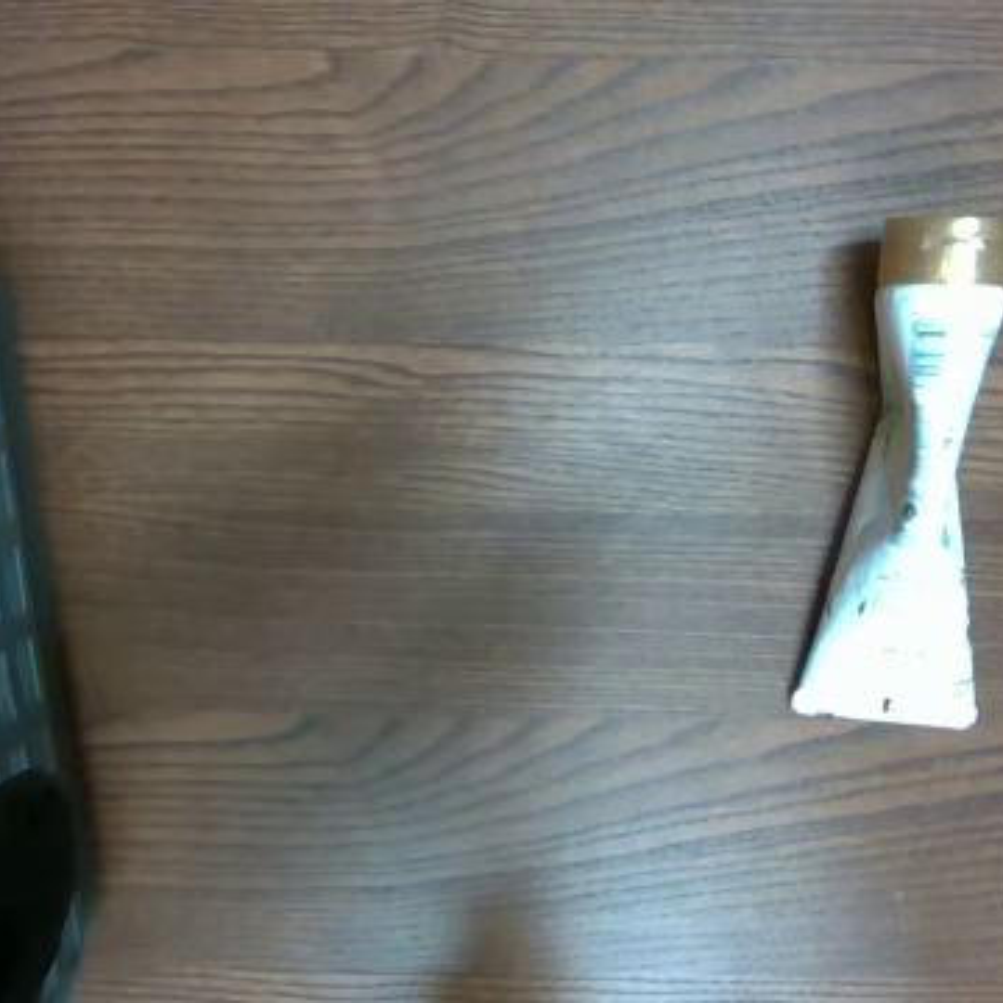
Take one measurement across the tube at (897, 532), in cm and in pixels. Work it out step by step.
Physical size ≈ 20.5 cm
Endpoints: (883, 720), (921, 217)
Size in pixels = √((921 − 883)² + (720 − 217)²) = 504 px
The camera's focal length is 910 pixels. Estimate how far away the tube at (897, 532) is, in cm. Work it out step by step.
Depth = focal length × physical size ÷ size in pixels = 910 × 20.5 ÷ 504 = 37.0 cm
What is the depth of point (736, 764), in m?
0.405
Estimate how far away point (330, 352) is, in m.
0.390
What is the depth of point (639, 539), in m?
0.397
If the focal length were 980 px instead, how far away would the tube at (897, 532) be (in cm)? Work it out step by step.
Depth = focal length × physical size ÷ size in pixels = 980 × 20.5 ÷ 504 = 39.9 cm
